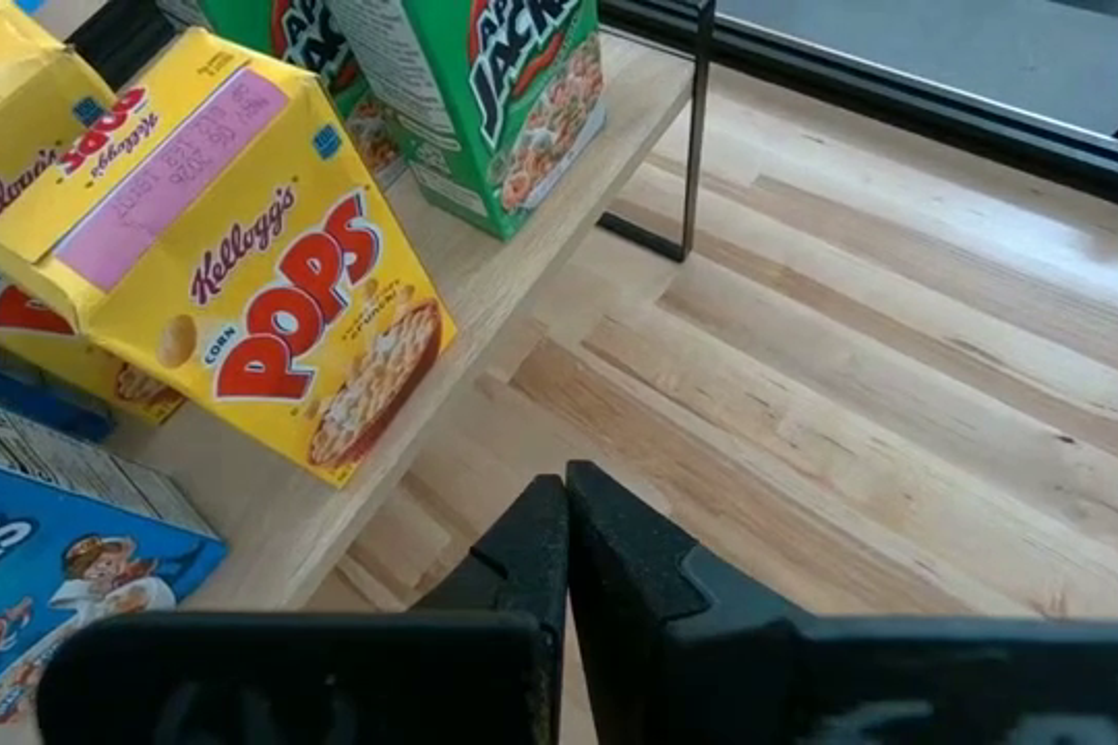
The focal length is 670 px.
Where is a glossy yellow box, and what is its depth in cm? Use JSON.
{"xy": [249, 280], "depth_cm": 15.8}
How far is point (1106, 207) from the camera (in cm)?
37.1
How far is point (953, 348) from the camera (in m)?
0.36
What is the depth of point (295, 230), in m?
0.16
